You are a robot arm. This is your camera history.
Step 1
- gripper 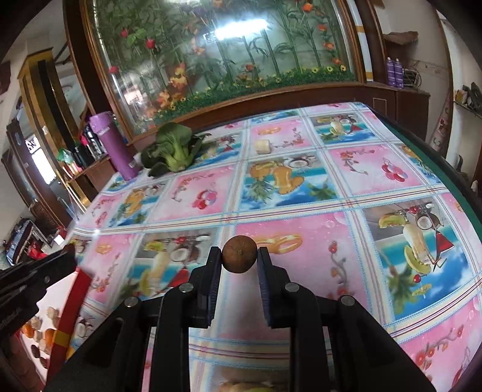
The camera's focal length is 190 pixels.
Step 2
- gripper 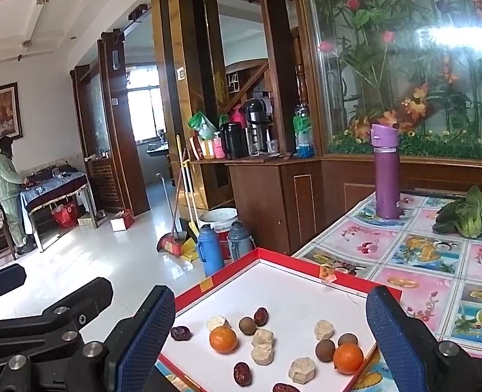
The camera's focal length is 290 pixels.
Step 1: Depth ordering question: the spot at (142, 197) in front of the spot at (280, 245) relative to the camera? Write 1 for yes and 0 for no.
0

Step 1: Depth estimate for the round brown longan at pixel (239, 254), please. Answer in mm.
112

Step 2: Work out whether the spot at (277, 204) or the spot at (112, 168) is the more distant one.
spot at (112, 168)

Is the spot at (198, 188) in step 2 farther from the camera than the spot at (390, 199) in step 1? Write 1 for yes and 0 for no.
1

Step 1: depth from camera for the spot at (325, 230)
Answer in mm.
172

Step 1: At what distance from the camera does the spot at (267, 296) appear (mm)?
76

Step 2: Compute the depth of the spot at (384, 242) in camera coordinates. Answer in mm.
533

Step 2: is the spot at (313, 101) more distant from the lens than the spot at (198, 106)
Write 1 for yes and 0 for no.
0

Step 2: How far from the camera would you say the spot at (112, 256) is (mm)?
2522

